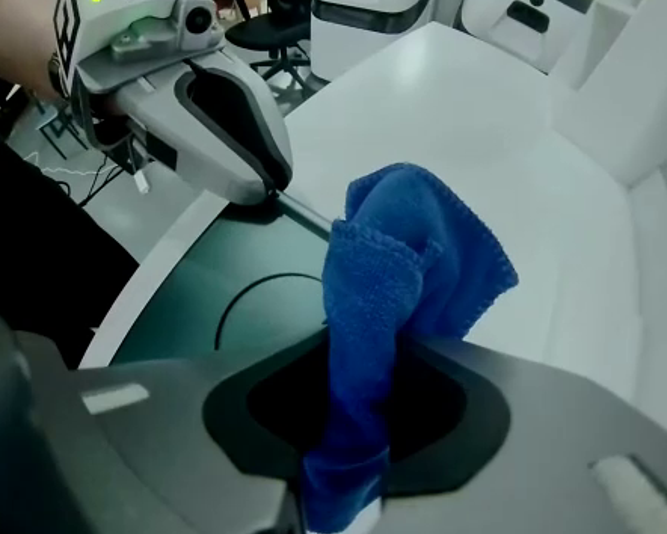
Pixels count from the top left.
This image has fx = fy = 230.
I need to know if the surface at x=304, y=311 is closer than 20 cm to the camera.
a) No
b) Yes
b
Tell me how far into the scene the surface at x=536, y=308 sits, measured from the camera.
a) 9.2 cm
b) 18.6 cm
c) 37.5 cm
b
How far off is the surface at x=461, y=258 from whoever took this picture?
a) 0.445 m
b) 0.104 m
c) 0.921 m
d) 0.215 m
b
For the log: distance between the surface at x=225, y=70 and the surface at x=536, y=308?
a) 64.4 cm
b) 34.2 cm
b
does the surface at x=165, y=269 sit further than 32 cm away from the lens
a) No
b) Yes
a
